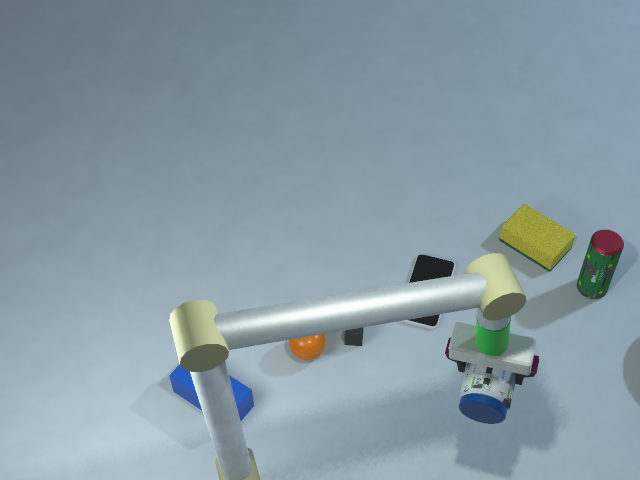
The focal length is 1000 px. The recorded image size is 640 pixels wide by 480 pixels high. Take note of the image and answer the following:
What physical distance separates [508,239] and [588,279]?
0.165 meters

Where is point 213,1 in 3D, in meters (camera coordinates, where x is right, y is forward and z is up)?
(-0.235, 2.220, 0.527)

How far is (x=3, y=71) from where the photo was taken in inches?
82.54

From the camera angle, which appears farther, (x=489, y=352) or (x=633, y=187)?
(x=633, y=187)

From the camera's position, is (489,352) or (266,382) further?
(266,382)

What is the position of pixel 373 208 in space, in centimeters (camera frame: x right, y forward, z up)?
(9.9, 185.3, 5.8)

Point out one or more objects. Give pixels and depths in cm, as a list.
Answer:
- sponge [536,237]: 175.4 cm

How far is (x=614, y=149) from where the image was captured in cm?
193.0

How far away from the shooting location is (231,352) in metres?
1.671

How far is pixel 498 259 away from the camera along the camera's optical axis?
46.86 inches

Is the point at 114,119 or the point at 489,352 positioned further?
the point at 114,119

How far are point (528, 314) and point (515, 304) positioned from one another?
1.770ft

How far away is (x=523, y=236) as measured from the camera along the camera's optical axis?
1756 mm

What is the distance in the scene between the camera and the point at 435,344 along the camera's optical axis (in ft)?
5.488

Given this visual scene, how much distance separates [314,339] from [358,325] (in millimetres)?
484

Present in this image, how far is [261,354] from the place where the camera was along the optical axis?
166.8 centimetres

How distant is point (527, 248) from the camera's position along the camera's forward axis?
1758 mm

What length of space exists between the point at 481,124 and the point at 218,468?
91.3cm
